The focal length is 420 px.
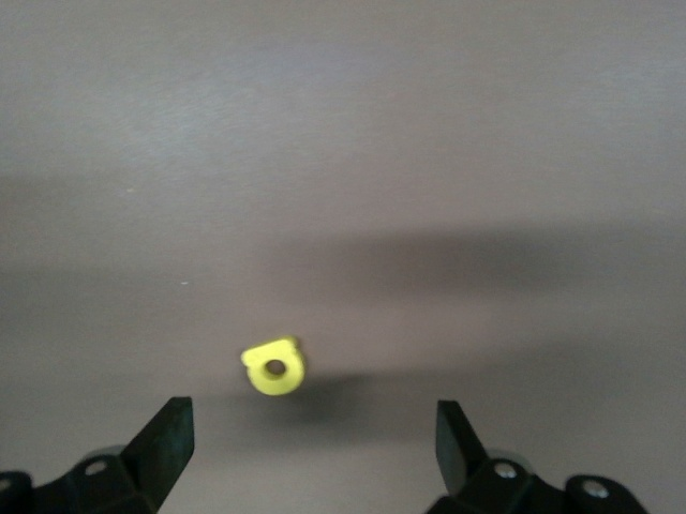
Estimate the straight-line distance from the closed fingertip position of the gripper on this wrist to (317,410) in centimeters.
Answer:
3.8

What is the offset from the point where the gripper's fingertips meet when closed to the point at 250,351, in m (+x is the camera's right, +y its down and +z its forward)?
(-0.032, -0.017, 0.024)

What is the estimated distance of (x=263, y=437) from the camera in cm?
20.3

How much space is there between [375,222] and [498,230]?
0.054m

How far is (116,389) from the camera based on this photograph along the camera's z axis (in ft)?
0.660

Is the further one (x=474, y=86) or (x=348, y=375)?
(x=348, y=375)

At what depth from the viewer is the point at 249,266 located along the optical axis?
0.189 meters

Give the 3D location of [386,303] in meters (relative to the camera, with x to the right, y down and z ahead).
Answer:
(0.019, 0.020, 0.189)

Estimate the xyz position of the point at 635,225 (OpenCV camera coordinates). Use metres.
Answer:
(0.127, -0.015, 0.180)

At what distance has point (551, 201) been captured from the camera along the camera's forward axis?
179mm

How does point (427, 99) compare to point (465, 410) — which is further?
point (465, 410)

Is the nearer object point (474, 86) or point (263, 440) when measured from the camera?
point (474, 86)

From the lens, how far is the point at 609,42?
0.169m

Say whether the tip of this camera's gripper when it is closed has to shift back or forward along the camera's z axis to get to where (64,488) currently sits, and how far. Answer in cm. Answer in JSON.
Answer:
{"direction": "back", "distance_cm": 6.4}

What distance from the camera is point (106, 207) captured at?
7.36 inches

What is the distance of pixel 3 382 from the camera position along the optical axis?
0.203 meters

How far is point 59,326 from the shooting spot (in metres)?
0.197

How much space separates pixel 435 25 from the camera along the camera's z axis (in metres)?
0.170

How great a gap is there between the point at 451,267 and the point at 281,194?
0.082 m

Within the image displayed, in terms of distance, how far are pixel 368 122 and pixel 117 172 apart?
11.4 centimetres

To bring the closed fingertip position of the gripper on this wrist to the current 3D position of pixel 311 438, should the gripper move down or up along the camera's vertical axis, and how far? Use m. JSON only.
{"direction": "down", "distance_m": 0.028}

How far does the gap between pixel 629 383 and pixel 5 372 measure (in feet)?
0.982

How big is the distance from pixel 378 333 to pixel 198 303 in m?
0.085

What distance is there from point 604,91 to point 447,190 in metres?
0.076

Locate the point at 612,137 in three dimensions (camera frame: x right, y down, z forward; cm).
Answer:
(11.3, -5.1, 17.4)
